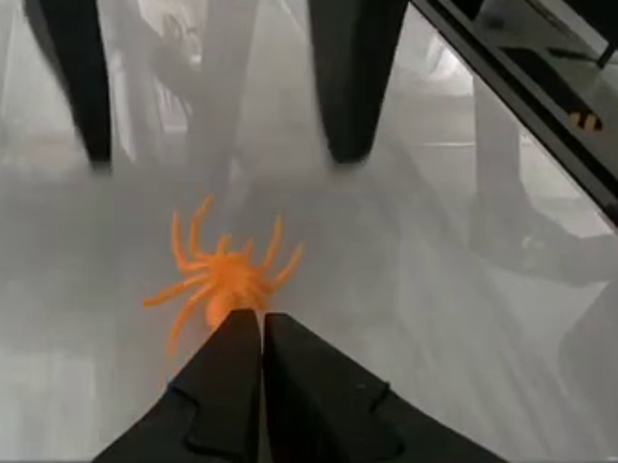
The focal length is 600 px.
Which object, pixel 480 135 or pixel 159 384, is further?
pixel 480 135

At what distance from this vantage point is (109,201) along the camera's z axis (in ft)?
0.42

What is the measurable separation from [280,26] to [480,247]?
10.7 centimetres

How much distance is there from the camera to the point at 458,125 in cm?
18.6

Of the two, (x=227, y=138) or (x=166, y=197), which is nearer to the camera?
(x=166, y=197)

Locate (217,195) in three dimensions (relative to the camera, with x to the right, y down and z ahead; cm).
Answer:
(-2.1, -0.8, 13.7)

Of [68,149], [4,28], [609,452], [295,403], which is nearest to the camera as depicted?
[295,403]

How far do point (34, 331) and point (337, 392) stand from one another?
5.7 centimetres

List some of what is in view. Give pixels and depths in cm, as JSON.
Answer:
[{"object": "tiny orange plastic spider", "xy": [219, 278], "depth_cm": 11.8}]

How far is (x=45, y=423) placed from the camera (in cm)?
8.9

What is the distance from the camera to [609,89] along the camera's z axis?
7.103ft

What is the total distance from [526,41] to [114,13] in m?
2.36

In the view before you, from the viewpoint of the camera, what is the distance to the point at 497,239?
15.1cm

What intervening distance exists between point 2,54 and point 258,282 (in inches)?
4.14

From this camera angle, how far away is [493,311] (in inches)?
5.24

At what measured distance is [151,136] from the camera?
0.481ft

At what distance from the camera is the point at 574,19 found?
2.45m

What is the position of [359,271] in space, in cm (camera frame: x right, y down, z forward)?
(1.0, 0.8, 13.1)
